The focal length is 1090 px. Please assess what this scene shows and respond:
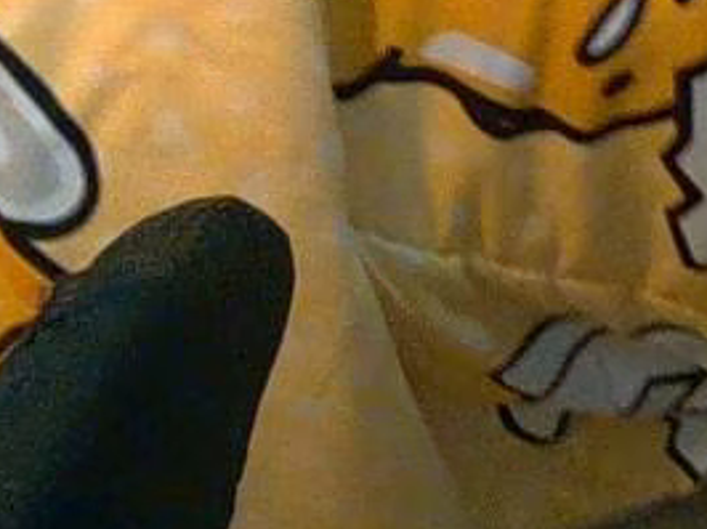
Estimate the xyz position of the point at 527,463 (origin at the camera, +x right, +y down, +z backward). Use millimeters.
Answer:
(83, 95, -518)

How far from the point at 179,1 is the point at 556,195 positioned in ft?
0.43

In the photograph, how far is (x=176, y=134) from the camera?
0.32m

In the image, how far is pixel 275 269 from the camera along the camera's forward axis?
102 millimetres

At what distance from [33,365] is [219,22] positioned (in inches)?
9.76

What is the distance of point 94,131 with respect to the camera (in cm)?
32.7

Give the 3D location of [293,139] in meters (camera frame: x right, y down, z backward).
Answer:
(-0.016, -0.036, -0.314)

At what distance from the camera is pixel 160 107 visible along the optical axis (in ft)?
1.05

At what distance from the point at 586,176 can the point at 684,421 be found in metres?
0.25

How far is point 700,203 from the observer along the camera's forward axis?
340 millimetres

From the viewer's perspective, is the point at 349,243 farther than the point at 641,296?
No

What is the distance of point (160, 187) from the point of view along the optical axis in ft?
1.07

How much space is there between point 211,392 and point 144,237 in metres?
0.01

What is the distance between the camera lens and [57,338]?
0.252ft

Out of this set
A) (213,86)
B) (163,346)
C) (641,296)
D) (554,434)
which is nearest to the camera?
(163,346)

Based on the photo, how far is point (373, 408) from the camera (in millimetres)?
361

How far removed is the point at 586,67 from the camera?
31.8cm

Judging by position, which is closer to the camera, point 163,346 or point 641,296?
point 163,346

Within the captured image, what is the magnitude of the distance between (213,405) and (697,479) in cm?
54.3

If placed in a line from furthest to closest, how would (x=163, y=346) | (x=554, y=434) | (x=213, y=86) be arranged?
(x=554, y=434), (x=213, y=86), (x=163, y=346)

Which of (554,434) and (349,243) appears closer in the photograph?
(349,243)

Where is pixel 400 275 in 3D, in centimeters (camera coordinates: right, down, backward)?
(1.6, 0.3, -35.6)

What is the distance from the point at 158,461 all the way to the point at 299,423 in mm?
285
